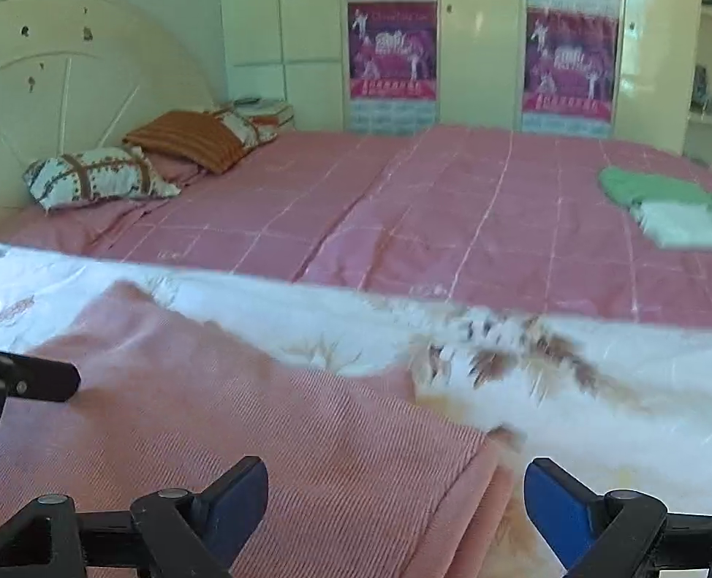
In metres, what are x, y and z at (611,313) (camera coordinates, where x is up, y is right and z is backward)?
(-0.032, 0.391, -0.778)

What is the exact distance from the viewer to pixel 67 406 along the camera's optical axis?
0.207m

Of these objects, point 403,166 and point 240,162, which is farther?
point 240,162

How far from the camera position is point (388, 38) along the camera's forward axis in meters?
2.164

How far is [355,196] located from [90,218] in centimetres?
67.2

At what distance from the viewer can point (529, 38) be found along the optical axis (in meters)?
1.997

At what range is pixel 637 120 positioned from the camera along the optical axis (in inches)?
79.34

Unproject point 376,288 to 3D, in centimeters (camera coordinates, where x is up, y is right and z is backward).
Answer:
(0.1, 3.2, -87.0)

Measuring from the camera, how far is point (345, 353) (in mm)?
313

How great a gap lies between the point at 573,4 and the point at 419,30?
0.645 metres

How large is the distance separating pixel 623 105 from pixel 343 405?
224.9 cm

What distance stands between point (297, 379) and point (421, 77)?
218.7cm

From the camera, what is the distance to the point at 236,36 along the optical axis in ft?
7.585

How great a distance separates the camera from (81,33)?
4.783 feet

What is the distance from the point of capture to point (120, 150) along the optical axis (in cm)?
144.2

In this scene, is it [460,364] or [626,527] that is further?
[460,364]

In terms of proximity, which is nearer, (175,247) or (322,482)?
(322,482)
